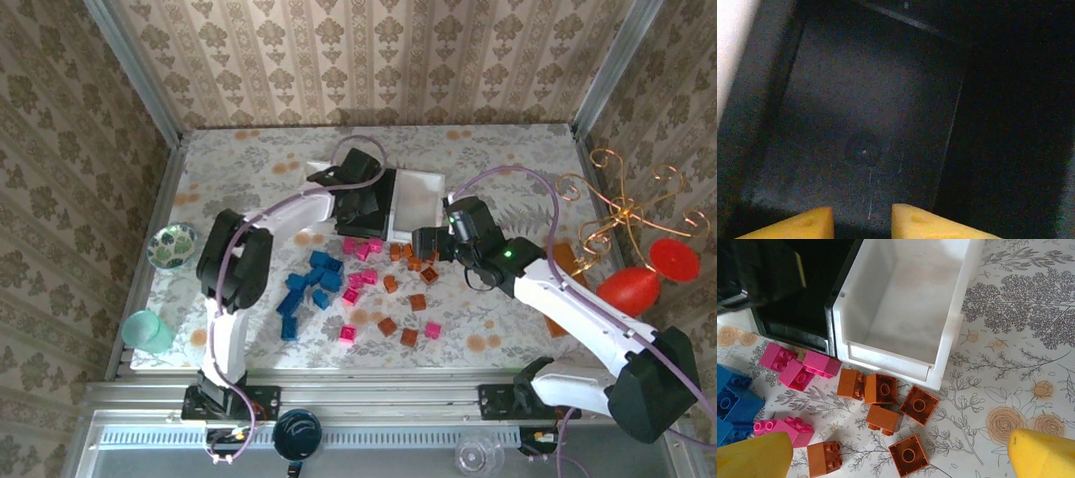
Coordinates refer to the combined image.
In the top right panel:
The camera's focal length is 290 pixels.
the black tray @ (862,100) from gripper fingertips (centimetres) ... 7
